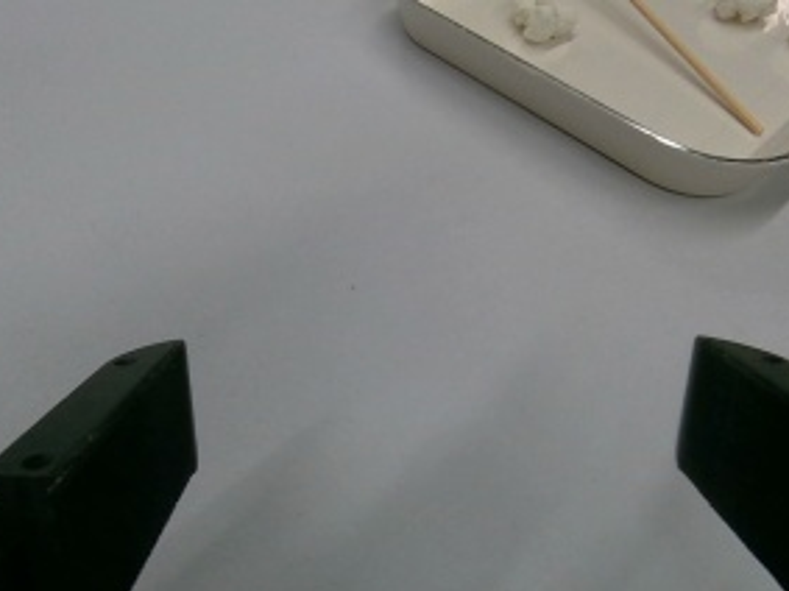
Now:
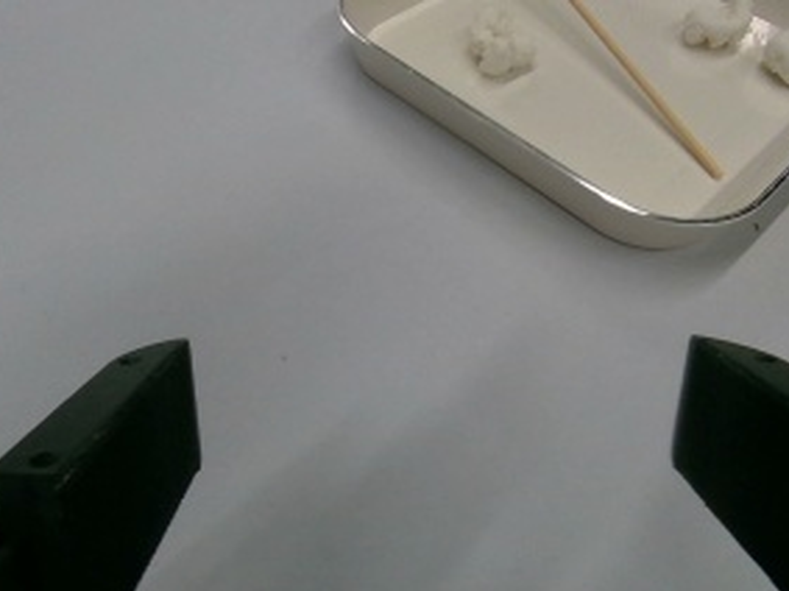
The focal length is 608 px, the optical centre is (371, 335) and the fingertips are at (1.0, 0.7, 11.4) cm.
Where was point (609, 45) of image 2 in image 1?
[648, 15]
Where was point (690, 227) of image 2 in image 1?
[739, 167]
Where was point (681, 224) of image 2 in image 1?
[731, 163]
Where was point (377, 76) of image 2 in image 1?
[425, 42]
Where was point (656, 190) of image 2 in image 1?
[703, 140]
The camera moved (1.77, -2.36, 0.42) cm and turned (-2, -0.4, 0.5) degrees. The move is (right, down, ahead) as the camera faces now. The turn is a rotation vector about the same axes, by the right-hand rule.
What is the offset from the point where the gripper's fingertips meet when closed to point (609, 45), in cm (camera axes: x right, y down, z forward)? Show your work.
Match in image 1: (648, 15)
Lens distortion: small
With the camera's turn undone = (648, 15) rotated by (2, 0.4, -0.5) degrees = (656, -16)
Disparity in y = -16 - 45 = -61 px
Pixels from centre = -16 - 335 = -351 px
Depth = (focal length * move down - pixels from centre * move ahead) / disparity = (608 * (-2.36) - (-351) * 0.42) / (-61) = (-1434.88 - (-147.42)) / (-61) = -1287.46 / (-61) = 21.1 cm
Right of the camera = (x - centre x) * depth / focal length = (609 - 371) * 21.1 / 608 = 8.3 cm
Down from the camera = (y - centre y) * depth / focal length = (45 - 335) * 21.1 / 608 = -10.1 cm
Offset = (right, down, depth) - fingertips = (8.3, -10.1, 21.1) - (1.0, 0.7, 11.4) = (7.3, -10.8, 9.7) cm
Between the fingers? no
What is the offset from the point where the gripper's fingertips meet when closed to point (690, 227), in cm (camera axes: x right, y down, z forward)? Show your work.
Match in image 1: (739, 167)
Lens distortion: small
With the camera's turn undone = (739, 167) rotated by (2, 0.4, -0.5) degrees = (747, 140)
Disparity in y = 140 - 227 = -87 px
Pixels from centre = 140 - 335 = -195 px
Depth = (focal length * move down - pixels from centre * move ahead) / disparity = (608 * (-2.36) - (-195) * 0.42) / (-87) = (-1434.88 - (-81.9)) / (-87) = -1352.98 / (-87) = 15.6 cm
Right of the camera = (x - centre x) * depth / focal length = (690 - 371) * 15.6 / 608 = 8.2 cm
Down from the camera = (y - centre y) * depth / focal length = (227 - 335) * 15.6 / 608 = -2.8 cm
Offset = (right, down, depth) - fingertips = (8.2, -2.8, 15.6) - (1.0, 0.7, 11.4) = (7.2, -3.5, 4.2) cm
Between the fingers? no
